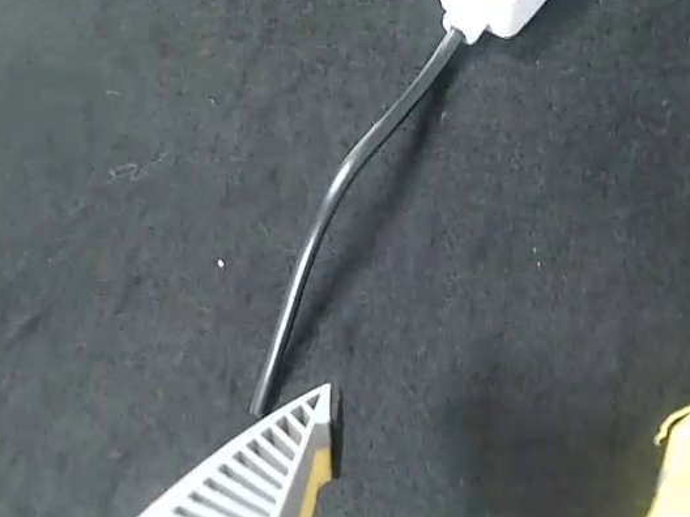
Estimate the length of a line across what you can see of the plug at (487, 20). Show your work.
Physical size ≈ 2.5 cm
Opposite edges: (443, 20), (529, 20)
Size in pixels = 529 − 443 = 86 px
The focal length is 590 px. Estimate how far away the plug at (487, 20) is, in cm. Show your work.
Distance from the camera = focal length × physical size ÷ size in pixels = 590 × 2.5 ÷ 86 = 17.2 cm
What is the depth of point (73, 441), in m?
0.185
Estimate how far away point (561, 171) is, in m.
0.171
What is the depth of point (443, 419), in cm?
16.3
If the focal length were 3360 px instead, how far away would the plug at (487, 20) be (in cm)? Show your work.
Distance from the camera = focal length × physical size ÷ size in pixels = 3360 × 2.5 ÷ 86 = 97.7 cm
